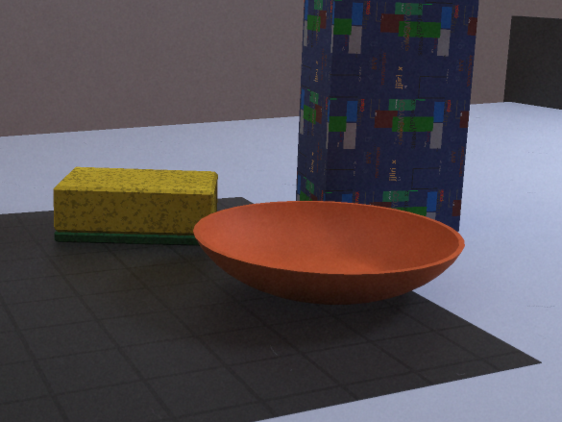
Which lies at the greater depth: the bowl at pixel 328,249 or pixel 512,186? Pixel 512,186.
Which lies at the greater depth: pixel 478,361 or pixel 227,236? Pixel 227,236.
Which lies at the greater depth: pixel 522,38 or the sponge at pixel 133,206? Pixel 522,38.
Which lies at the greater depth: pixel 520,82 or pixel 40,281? Pixel 520,82.
